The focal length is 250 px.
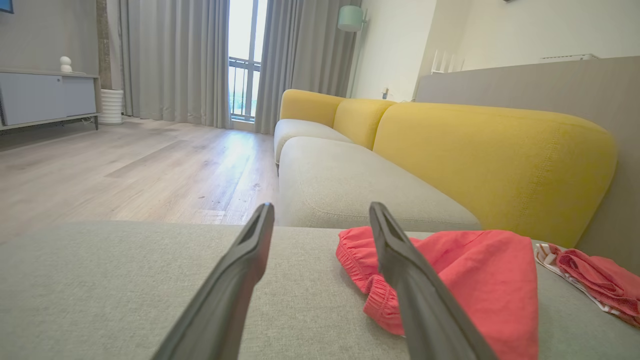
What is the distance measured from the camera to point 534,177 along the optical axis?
64.6 centimetres

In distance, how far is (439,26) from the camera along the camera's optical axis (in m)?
1.67

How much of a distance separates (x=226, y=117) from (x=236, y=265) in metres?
3.65

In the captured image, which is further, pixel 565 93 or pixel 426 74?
pixel 426 74

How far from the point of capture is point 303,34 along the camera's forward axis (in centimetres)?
316.8

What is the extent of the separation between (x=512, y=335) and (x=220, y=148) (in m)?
2.45

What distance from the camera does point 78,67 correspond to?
7.311ft

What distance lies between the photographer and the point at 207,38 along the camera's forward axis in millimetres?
2997

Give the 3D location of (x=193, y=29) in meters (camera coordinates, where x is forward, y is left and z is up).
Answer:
(2.940, 1.558, 2.008)

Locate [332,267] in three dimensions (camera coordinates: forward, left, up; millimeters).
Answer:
(319, -17, -99)

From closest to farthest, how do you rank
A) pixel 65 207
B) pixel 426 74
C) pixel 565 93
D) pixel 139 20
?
pixel 565 93
pixel 65 207
pixel 426 74
pixel 139 20

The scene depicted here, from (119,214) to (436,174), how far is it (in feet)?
4.40

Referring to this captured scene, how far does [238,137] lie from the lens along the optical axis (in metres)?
2.91

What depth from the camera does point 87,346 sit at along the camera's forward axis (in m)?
0.18

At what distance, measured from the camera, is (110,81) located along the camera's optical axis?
2.46 m

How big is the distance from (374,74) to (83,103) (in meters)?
2.70

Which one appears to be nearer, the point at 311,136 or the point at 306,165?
the point at 306,165
